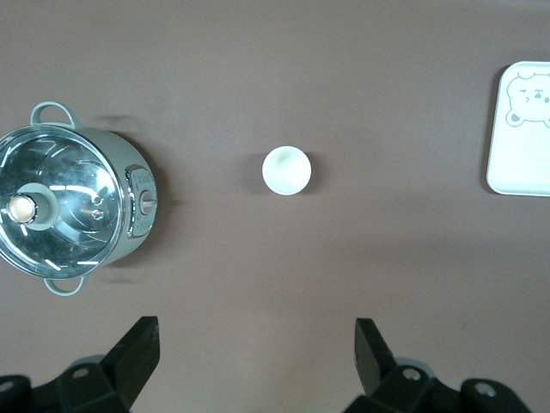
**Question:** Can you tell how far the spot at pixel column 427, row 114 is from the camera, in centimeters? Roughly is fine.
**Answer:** 58 centimeters

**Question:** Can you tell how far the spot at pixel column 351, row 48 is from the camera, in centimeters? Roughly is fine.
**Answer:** 58 centimeters

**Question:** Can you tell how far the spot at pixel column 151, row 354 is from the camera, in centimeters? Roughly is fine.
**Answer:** 14 centimeters

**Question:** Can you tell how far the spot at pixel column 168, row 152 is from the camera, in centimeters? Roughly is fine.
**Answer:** 62 centimeters

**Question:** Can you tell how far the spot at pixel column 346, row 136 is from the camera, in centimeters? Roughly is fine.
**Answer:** 60 centimeters

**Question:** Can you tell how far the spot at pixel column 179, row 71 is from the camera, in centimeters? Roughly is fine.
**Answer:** 60 centimeters

